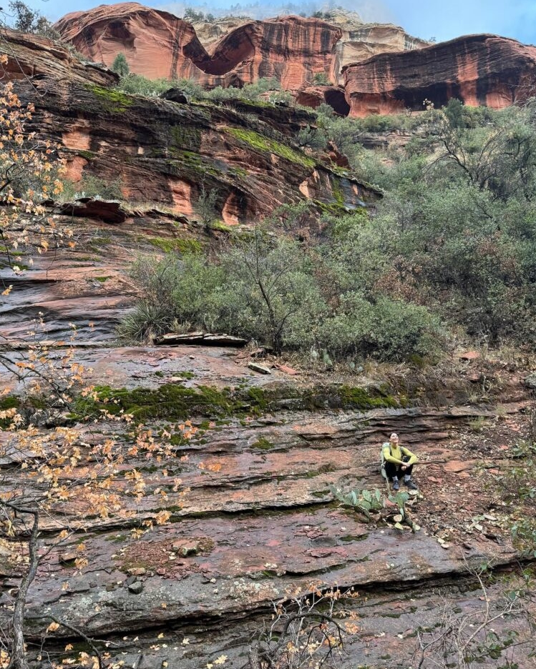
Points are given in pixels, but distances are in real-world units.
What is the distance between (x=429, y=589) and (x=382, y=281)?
8.65 meters

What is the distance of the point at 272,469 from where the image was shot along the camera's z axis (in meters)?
6.79

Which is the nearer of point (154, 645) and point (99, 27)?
point (154, 645)

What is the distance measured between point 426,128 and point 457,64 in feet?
55.9

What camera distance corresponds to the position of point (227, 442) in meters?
7.08

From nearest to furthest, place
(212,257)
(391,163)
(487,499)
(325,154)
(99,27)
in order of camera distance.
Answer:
(487,499) < (212,257) < (325,154) < (391,163) < (99,27)

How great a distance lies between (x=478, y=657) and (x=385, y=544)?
1.62 meters

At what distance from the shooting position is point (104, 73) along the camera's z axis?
20166 mm

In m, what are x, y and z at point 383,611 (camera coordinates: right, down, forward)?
(1.36, 3.25, 4.91)

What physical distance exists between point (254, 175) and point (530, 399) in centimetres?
1522

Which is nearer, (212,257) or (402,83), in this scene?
(212,257)

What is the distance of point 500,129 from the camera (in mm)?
20818

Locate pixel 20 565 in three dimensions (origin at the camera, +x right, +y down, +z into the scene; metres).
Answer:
(-2.86, 2.68, 4.86)

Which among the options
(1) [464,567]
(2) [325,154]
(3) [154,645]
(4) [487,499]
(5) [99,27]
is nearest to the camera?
(3) [154,645]

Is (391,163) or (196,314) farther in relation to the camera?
(391,163)

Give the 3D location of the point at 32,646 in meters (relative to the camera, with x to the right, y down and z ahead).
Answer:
(-2.40, 3.19, 4.29)

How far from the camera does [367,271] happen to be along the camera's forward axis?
13.3 meters

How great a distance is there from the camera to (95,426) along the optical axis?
6.79 meters

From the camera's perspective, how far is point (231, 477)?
648cm

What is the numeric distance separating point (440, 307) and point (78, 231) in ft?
35.6

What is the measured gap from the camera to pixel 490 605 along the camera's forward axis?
16.4 ft

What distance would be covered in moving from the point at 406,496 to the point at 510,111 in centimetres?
2974

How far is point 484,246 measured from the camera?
12.9m
